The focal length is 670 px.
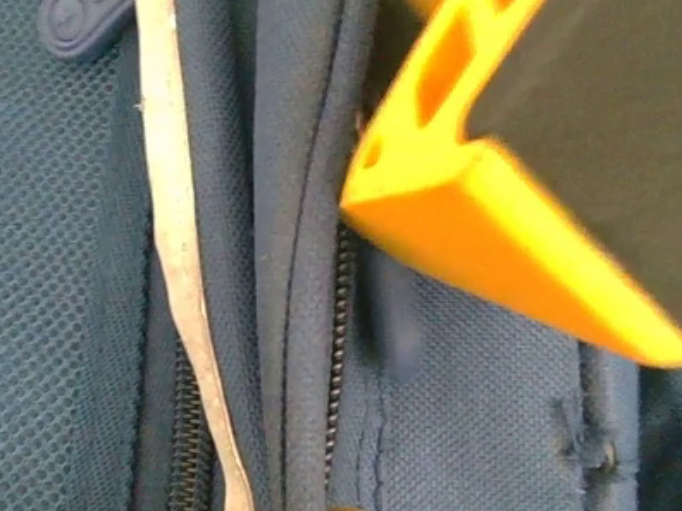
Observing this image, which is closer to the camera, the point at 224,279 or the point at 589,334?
the point at 589,334

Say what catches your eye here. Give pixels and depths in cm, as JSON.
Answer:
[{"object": "zip", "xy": [340, 319], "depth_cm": 8.3}]

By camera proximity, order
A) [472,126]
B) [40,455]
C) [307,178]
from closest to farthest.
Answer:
1. [472,126]
2. [307,178]
3. [40,455]

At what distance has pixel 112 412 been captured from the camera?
10.2 cm

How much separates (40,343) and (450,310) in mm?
69

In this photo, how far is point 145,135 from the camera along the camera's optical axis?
0.099 metres

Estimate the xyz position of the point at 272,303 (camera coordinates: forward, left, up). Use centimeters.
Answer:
(8.0, 0.8, -0.6)

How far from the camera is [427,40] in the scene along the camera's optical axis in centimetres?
6.9

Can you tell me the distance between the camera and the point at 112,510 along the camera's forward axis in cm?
9.8

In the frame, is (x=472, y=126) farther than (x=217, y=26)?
No

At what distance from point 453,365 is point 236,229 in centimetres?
4.5

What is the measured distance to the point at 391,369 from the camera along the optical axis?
10.7 centimetres

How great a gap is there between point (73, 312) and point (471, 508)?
2.87 inches

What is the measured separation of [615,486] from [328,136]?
0.088 meters

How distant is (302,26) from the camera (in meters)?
0.083

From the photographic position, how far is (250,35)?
9.9 cm

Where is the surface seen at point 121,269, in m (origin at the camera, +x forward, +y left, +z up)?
(0.107, 0.036, -0.002)

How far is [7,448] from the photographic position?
10.1cm
